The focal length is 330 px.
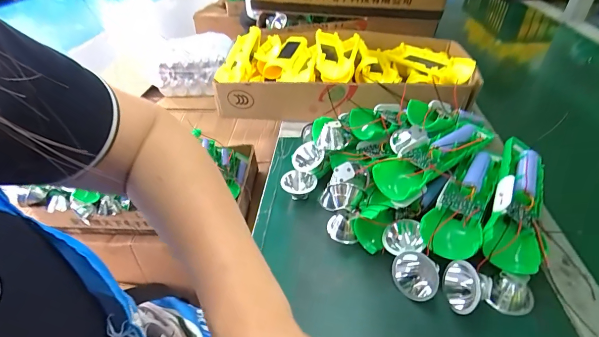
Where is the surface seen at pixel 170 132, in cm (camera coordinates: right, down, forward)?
(-10.9, -3.1, 27.8)

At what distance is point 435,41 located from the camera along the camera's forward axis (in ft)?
2.029

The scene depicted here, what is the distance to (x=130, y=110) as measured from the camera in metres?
0.280

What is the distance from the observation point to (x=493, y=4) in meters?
1.230

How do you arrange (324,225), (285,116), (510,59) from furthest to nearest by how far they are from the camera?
(510,59), (285,116), (324,225)

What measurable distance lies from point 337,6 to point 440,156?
0.467m

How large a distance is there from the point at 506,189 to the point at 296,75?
36.0cm

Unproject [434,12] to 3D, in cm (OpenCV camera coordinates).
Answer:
(27.2, -31.4, 66.5)

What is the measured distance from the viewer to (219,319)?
0.192m

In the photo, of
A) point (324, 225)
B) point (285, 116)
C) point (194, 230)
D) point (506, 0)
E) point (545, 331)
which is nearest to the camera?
point (194, 230)

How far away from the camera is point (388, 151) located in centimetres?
40.3

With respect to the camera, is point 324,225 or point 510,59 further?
point 510,59

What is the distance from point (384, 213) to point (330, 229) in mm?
64

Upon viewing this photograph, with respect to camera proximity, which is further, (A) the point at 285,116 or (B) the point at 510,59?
(B) the point at 510,59

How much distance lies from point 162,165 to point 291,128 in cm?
31.2

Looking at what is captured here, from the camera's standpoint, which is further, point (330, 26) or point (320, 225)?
point (330, 26)

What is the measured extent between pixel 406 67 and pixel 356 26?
0.218 metres

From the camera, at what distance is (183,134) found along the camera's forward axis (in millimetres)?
280

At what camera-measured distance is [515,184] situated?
0.322 meters

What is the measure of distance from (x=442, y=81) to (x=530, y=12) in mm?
944

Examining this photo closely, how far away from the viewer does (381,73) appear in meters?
0.549

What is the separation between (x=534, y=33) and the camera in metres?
1.202

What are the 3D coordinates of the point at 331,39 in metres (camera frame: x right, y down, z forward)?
(0.061, -0.241, 0.616)
